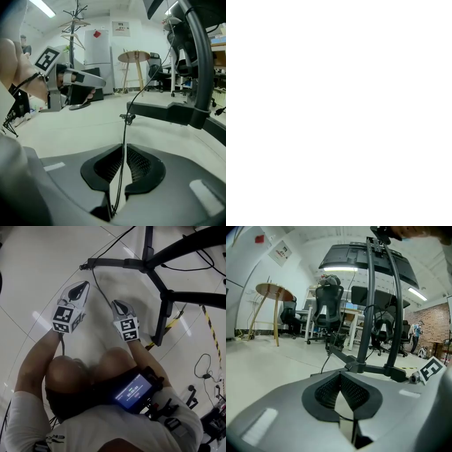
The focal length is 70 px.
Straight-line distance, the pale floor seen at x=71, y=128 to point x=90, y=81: 33 centimetres.
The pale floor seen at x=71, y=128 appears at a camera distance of 37 centimetres.
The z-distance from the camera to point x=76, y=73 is 13 centimetres.
